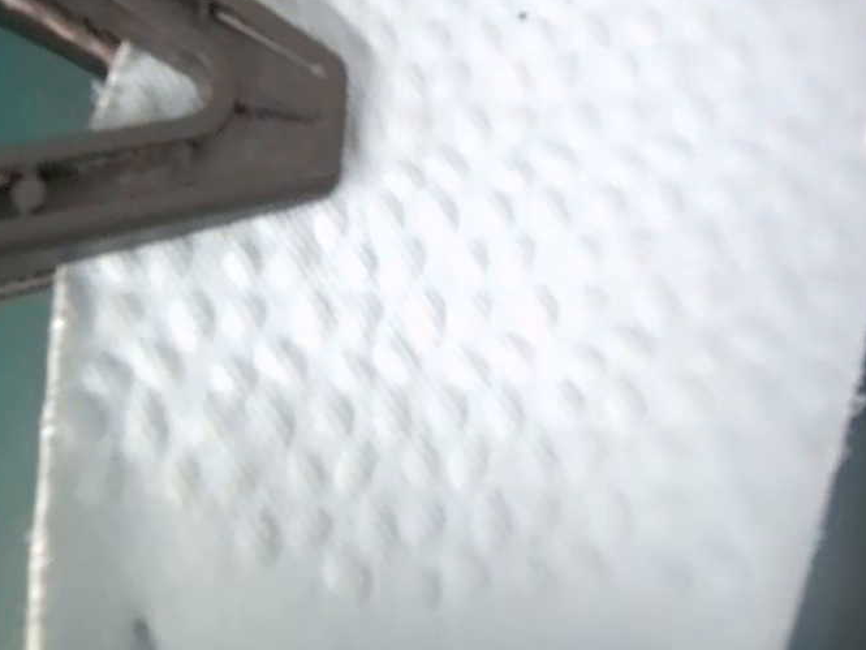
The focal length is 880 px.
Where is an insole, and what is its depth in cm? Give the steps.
Pixel: (442, 408)
Opposite edges: (55, 306), (864, 372)
Apparent size = sqrt((864 - 55)^2 + (372 - 306)^2) = 812 px
Real size: about 7.6 cm
Depth = focal length * real size / apparent size = 880 * 7.6 / 812 = 8.2 cm
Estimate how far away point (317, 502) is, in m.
0.08
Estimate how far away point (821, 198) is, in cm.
8.6
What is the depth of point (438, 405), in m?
0.08
